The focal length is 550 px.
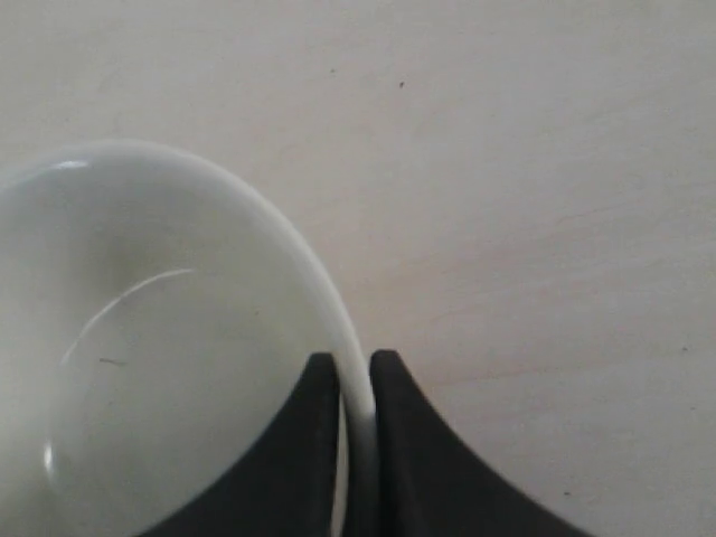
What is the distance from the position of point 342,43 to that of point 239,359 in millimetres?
97

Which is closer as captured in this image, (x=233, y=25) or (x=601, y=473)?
(x=601, y=473)

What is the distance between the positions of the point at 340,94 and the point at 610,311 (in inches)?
3.70

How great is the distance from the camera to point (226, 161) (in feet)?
0.567

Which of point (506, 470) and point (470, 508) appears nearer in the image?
point (470, 508)

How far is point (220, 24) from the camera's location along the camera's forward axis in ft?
0.605

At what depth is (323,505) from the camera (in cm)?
6.5

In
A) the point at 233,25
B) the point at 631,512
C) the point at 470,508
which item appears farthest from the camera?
the point at 233,25

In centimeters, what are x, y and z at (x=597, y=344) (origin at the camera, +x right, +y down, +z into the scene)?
(5.5, 2.2, 12.7)

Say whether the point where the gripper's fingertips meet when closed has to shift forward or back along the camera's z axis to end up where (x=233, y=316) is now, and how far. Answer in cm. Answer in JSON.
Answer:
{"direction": "forward", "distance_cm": 2.8}

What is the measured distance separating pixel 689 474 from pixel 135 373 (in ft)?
0.442

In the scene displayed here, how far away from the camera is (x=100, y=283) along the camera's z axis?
15.1 cm

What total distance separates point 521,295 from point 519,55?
0.064 metres

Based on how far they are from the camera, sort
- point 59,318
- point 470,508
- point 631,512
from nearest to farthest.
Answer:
point 470,508 → point 631,512 → point 59,318

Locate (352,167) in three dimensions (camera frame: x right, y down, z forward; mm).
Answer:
(-1, -23, 157)

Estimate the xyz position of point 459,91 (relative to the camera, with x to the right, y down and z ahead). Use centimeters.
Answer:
(2.8, -4.2, 15.1)

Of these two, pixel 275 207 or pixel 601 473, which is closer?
pixel 601 473

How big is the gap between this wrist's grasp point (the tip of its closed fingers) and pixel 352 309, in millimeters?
32

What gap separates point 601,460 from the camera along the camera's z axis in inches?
4.82

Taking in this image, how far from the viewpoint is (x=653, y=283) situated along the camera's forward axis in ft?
0.411

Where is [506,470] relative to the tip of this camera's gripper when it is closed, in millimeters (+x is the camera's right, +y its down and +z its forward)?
(35, 20, 8)

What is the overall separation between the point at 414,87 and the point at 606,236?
0.065 metres

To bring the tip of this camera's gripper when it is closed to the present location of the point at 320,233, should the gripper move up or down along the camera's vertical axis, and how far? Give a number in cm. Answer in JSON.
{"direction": "up", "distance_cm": 3.6}

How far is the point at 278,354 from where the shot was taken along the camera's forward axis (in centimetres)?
14.4

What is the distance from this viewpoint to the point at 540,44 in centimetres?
14.5

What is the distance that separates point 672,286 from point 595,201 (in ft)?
0.083

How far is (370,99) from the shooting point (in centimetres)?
15.9
